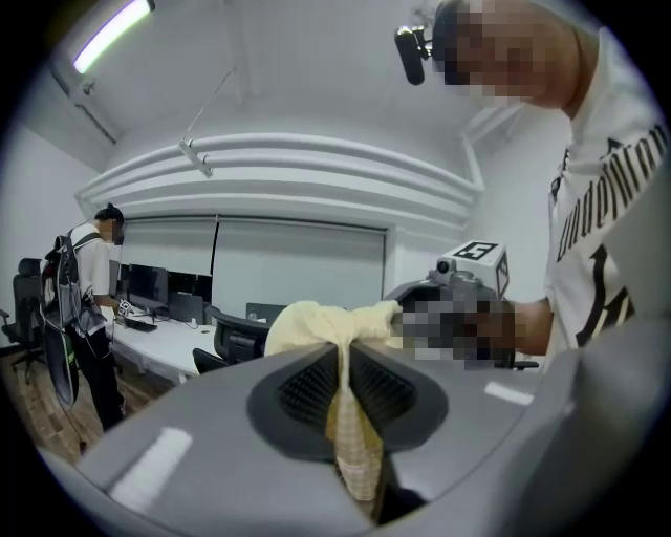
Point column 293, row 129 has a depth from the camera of 1.238 meters.
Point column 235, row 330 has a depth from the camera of 0.274 meters.
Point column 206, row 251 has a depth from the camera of 1.335 meters.
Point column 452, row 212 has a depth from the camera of 1.411 meters.
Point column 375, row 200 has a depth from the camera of 1.367 meters.
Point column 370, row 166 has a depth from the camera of 1.025 meters.
